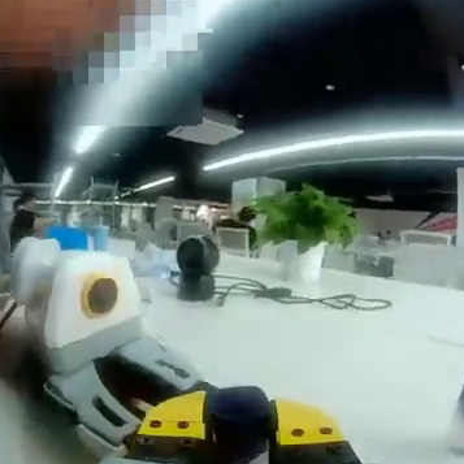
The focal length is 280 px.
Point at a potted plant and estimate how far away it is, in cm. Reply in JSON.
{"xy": [304, 219], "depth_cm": 85.1}
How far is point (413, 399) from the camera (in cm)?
22.1
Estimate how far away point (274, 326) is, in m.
0.46
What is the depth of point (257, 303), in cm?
59.9
